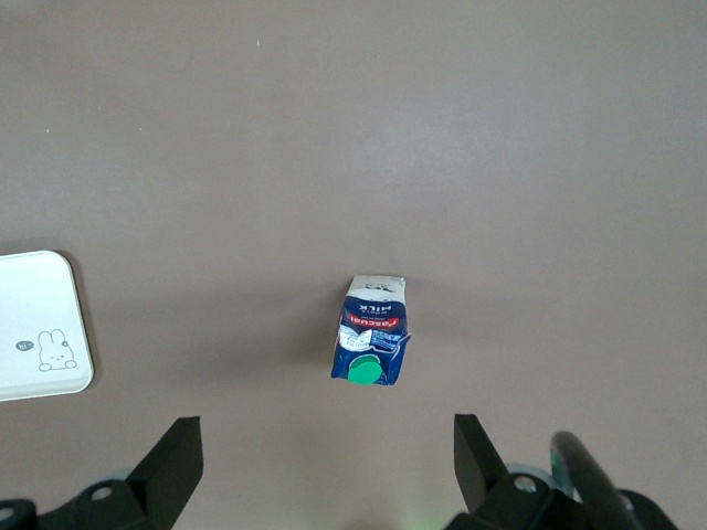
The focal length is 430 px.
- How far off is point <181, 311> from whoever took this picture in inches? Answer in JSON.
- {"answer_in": 24.9}
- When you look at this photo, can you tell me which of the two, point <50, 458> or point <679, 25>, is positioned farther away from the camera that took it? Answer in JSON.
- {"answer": "point <50, 458>"}
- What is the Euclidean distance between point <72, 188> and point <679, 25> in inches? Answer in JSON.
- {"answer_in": 33.7}
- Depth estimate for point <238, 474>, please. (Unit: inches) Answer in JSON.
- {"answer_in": 26.3}
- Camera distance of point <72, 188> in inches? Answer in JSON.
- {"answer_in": 24.1}
